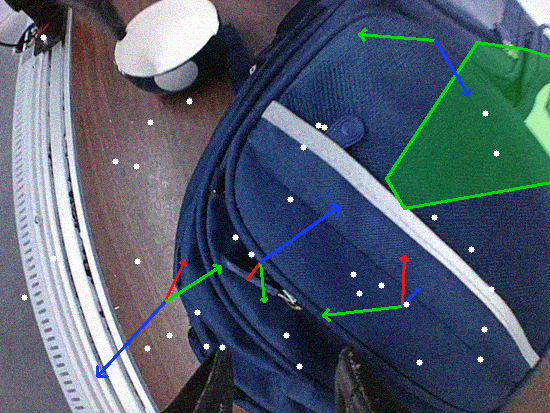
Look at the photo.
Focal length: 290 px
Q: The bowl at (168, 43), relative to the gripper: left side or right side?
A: left
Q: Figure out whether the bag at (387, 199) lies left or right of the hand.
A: right
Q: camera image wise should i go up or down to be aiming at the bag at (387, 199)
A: up
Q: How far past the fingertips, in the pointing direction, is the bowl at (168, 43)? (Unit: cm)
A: 26.4
